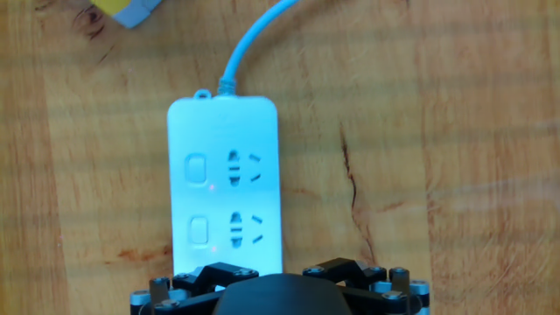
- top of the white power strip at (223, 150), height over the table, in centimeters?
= 3.2
